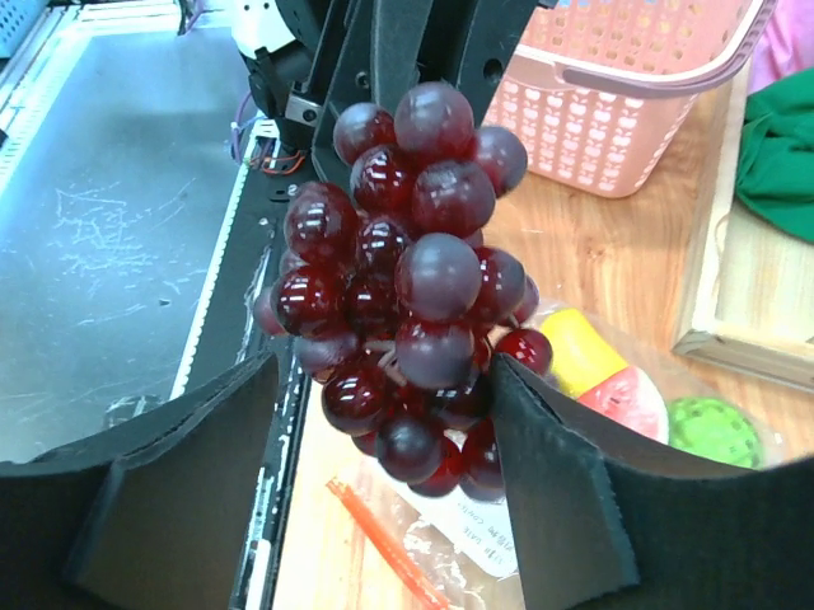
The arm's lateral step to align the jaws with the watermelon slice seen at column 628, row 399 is seventeen centimetres right.
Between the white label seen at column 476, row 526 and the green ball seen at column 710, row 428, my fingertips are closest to the white label.
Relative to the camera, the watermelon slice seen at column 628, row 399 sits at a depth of thirty-six centimetres.
